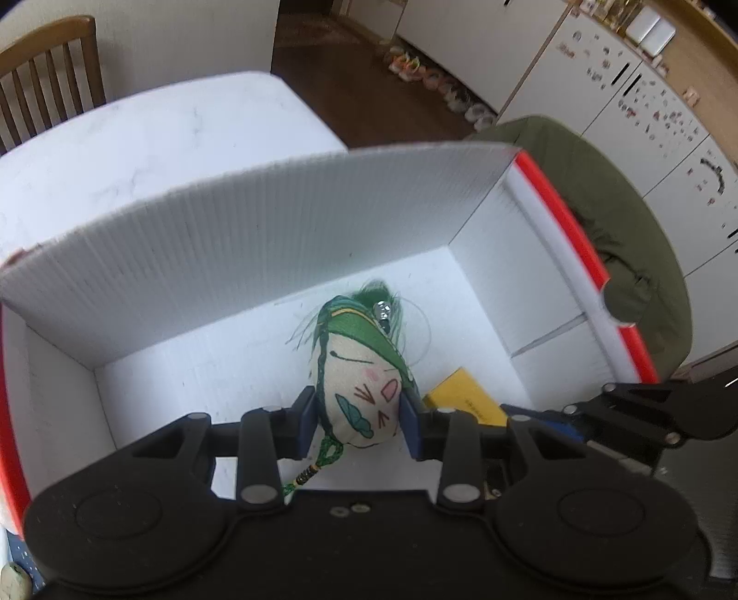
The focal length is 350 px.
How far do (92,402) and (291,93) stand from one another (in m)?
0.32

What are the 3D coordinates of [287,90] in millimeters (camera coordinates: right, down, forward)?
(-76, -227, 288)

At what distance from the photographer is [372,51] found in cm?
186.1

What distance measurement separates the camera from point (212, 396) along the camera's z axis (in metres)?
0.17

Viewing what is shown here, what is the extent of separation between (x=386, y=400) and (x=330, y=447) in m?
0.03

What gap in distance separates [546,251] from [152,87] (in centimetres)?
115.9

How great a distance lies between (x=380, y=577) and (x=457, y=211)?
20.5cm

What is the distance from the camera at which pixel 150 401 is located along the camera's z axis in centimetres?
15.5

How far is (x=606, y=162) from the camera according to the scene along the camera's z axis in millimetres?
382

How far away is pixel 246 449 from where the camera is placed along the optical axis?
0.250 ft

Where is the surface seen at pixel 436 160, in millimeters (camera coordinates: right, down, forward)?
(35, -74, 150)

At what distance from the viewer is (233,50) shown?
0.79 m

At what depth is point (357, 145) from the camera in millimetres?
1371

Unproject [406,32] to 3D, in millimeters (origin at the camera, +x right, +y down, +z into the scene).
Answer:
(286, -1840, 1661)

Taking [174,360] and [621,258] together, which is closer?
[174,360]

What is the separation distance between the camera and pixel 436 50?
1.58 meters

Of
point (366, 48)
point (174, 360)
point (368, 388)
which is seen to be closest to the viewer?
point (368, 388)

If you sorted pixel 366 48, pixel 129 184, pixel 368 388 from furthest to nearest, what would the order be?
1. pixel 366 48
2. pixel 129 184
3. pixel 368 388

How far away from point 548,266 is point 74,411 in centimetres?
27.5

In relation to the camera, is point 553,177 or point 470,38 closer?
point 553,177

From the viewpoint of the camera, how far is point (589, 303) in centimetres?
15.5

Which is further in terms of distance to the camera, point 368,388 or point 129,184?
point 129,184

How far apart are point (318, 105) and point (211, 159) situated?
1.51m
